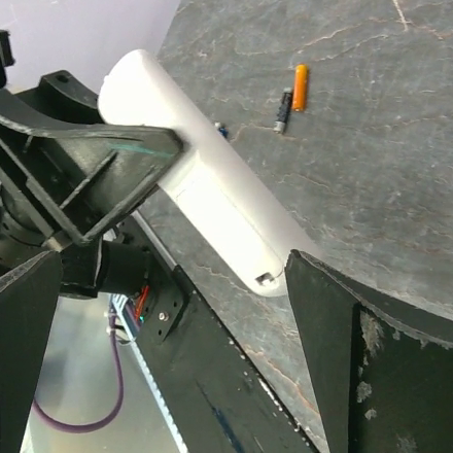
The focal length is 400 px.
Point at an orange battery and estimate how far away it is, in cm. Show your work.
Pixel: (301, 70)
Edge pixels: (298, 111), (303, 63)
Span in the image = √((303 - 298)² + (111 - 63)²) = 48 px
True span ≈ 4.5 cm
Distance from the camera = focal length × true span / span in the image = 400 × 4.5 / 48 = 37.5 cm
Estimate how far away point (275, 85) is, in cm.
40.0
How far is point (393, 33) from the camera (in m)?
0.31
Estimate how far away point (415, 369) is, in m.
0.07
